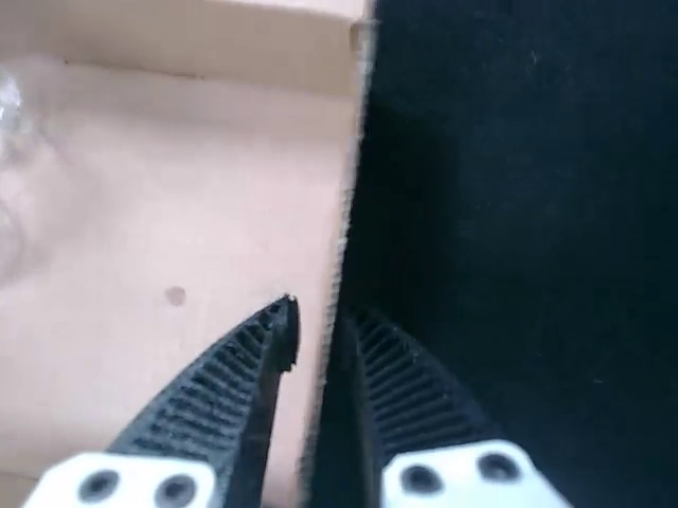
Work out whether point column 76, row 188 or point column 117, row 456 is the more distant one.
point column 76, row 188
Based on this photo, what's the distance between point column 72, row 322 and point column 162, row 287?
3.3 centimetres
the depth at point column 139, row 89?
15.8 centimetres
Camera-to-point column 162, row 287 range?
15.7 centimetres
Is point column 72, row 322 less than 9 centimetres away from where the picture was taken? (Y/N)
N
